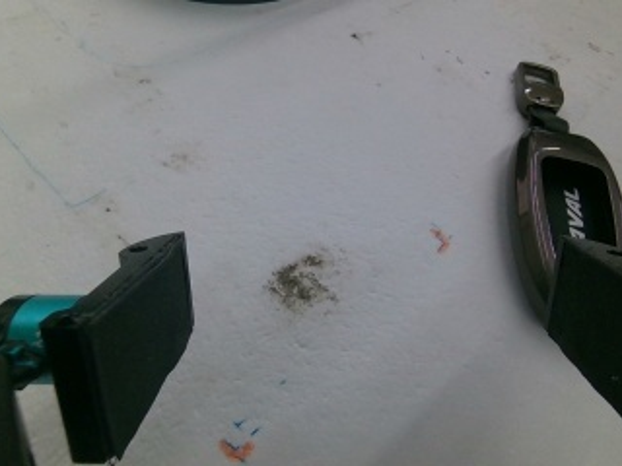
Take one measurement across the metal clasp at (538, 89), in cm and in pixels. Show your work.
Actual size ~ 2.2 cm
Opposite edges: (516, 89), (560, 89)
Size in the image = 560 - 516 = 44 px
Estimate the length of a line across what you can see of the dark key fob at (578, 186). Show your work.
Actual size ~ 3.9 cm
Opposite edges: (512, 196), (614, 181)
Size in the image = sqrt((614 - 512)**2 + (196 - 181)**2) = 103 px
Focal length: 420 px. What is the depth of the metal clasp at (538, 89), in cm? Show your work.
Distance from the camera = focal length * actual size / size in the image = 420 * 2.2 / 44 = 21.0 cm
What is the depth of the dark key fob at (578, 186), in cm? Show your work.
Distance from the camera = focal length * actual size / size in the image = 420 * 3.9 / 103 = 15.9 cm
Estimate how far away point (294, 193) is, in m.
0.169
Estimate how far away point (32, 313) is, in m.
0.069
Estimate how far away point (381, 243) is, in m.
0.159
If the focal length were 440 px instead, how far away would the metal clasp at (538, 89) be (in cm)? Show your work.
Distance from the camera = focal length * actual size / size in the image = 440 * 2.2 / 44 = 22.0 cm
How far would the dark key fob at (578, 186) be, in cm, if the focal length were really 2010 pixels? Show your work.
Distance from the camera = focal length * actual size / size in the image = 2010 * 3.9 / 103 = 76.1 cm
